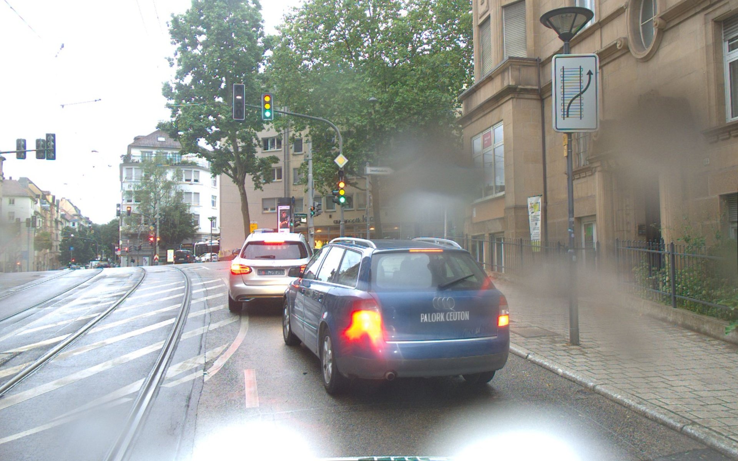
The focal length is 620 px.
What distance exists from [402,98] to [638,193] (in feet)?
94.6

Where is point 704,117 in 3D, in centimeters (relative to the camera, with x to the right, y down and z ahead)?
(642, -203, 1211)

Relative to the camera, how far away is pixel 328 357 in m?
6.24

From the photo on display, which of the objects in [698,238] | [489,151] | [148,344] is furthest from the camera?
[489,151]

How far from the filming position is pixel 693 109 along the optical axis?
1234 cm

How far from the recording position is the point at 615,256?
14.2 meters

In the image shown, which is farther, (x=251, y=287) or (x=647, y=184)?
(x=647, y=184)

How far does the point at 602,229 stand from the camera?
1438 cm

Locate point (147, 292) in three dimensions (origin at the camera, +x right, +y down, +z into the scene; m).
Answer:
(-5.86, 1.62, 15.94)

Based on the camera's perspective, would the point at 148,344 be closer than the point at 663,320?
Yes

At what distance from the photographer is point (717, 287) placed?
9.24 meters

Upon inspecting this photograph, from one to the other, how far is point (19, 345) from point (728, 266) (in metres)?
10.2

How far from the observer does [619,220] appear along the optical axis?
14503 mm

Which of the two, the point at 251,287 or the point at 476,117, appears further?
the point at 476,117

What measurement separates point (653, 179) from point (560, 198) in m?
3.51

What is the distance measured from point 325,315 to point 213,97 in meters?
50.1

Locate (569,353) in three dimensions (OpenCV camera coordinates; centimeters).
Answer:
(239, 149, 762)

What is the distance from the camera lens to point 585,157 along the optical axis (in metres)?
16.6

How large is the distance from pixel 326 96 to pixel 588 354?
4277 centimetres

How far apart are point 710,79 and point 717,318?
5.38 metres

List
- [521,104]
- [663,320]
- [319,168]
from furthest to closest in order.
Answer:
[319,168] → [521,104] → [663,320]

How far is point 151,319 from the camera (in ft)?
35.8

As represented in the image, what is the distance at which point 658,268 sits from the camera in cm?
1066
